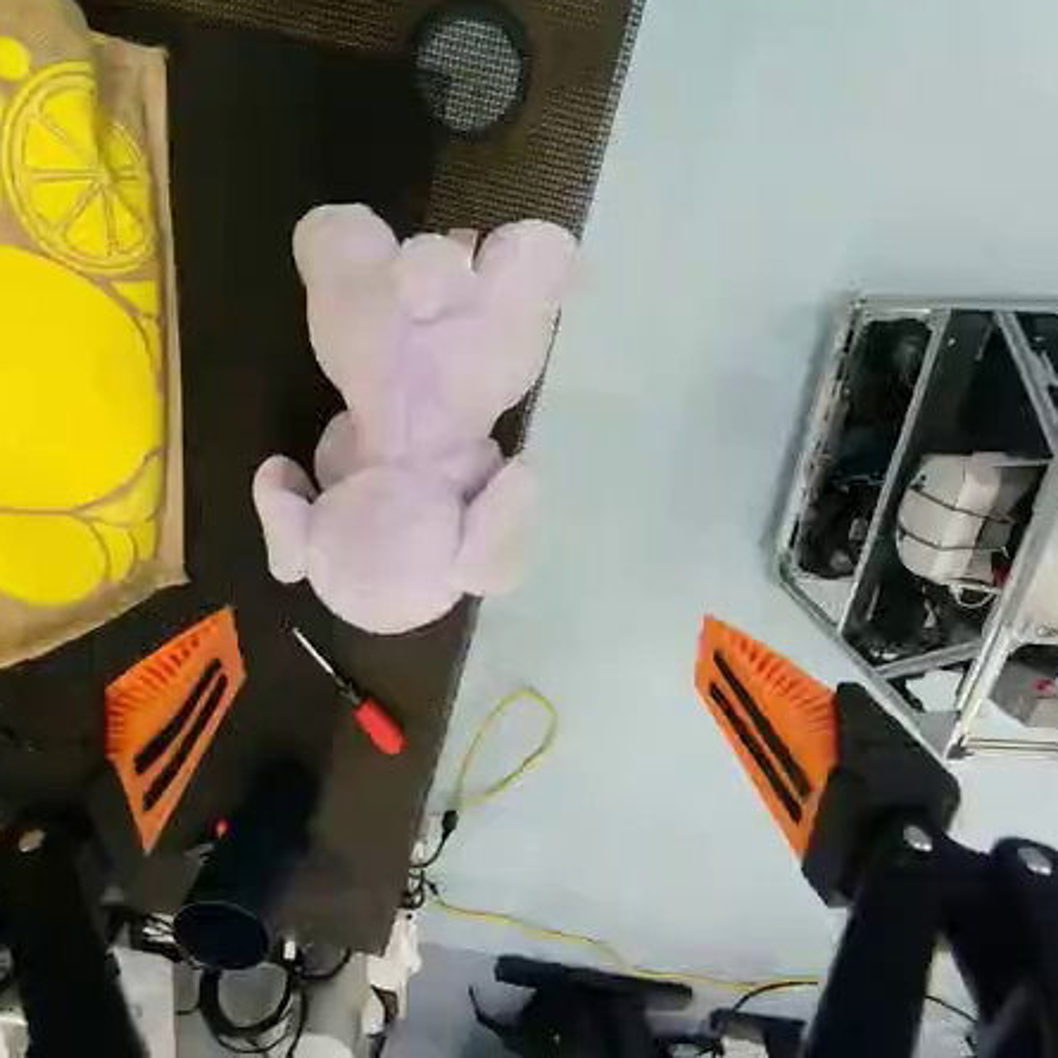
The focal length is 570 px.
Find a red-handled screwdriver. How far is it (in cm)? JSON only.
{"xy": [369, 714], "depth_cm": 57.4}
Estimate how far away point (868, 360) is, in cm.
95.4
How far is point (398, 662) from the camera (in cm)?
56.4
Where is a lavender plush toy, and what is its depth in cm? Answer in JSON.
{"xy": [429, 331], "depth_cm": 31.9}
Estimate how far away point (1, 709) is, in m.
0.61
